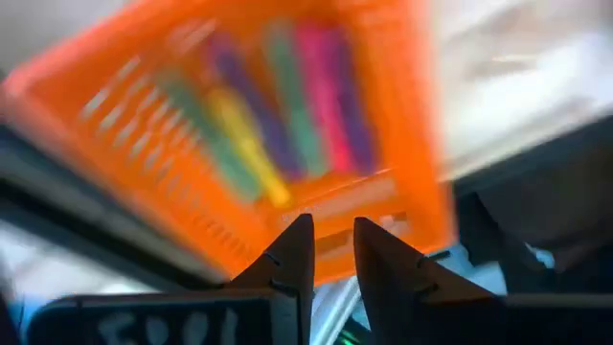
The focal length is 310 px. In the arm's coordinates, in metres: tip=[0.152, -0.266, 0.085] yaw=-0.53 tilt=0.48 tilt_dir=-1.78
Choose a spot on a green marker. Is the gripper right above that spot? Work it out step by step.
Green marker: at (282, 57)
Spot straight below the gripper: (307, 115)
Error right in the image ~ -0.010 m
Error up in the image ~ 0.030 m
Image right, in the arm's axes = (cos(yaw), sin(yaw)) = (cos(-0.53), sin(-0.53)) = (0.863, -0.506)
Image up, in the arm's axes = (-sin(yaw), cos(yaw)) = (0.506, 0.863)
Move = error right * image right + error up * image up = -0.010 * (0.863, -0.506) + 0.030 * (0.506, 0.863) = (0.007, 0.031) m
Target = tip + move = (0.152, -0.266) + (0.007, 0.031) = (0.159, -0.235) m
Distance to move = sqrt(0.007**2 + 0.031**2) = 0.032 m
Lined up (within 0.02 m)? 0.032 >= 0.02, so no
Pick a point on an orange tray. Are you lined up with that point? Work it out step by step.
Orange tray: at (135, 152)
Spot straight below the gripper: (307, 115)
Error right in the image ~ -0.072 m
Error up in the image ~ 0.014 m (as if seen from straight overhead; perspective puts the point's pixel below the landing spot)
Image right, in the arm's axes = (cos(yaw), sin(yaw)) = (cos(-0.53), sin(-0.53)) = (0.863, -0.506)
Image up, in the arm's axes = (-sin(yaw), cos(yaw)) = (0.506, 0.863)
Move = error right * image right + error up * image up = -0.072 * (0.863, -0.506) + 0.014 * (0.506, 0.863) = (-0.055, 0.049) m
Target = tip + move = (0.152, -0.266) + (-0.055, 0.049) = (0.097, -0.217) m
Distance to move = sqrt((-0.055)**2 + 0.049**2) = 0.074 m
Lined up (within 0.02 m)? 0.074 >= 0.02, so no
